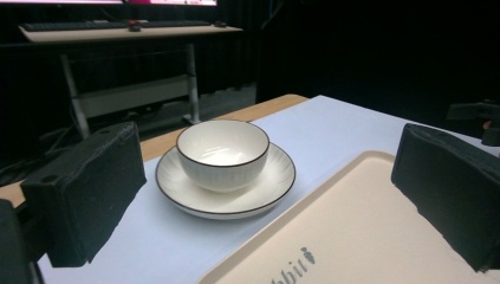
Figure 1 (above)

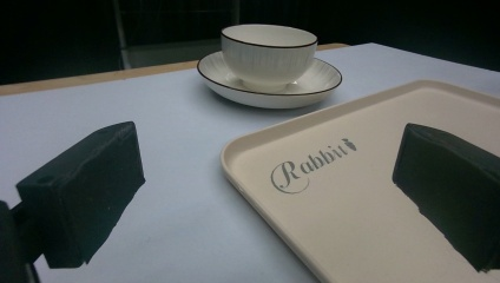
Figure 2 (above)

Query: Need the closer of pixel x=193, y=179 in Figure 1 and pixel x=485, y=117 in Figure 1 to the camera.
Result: Pixel x=193, y=179 in Figure 1.
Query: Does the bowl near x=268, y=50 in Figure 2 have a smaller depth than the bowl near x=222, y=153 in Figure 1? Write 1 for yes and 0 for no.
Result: 1
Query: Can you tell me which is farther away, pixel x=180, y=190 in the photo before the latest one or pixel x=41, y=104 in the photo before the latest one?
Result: Pixel x=41, y=104 in the photo before the latest one.
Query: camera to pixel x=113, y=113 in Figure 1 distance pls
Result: About 2.09 m.
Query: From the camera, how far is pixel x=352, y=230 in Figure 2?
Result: About 0.16 m.
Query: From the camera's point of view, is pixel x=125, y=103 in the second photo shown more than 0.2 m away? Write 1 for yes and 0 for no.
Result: 1
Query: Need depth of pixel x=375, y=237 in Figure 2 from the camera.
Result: About 0.15 m.
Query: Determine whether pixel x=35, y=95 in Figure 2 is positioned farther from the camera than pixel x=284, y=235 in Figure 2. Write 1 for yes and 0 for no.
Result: 1
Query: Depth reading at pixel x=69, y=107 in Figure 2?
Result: About 0.27 m.
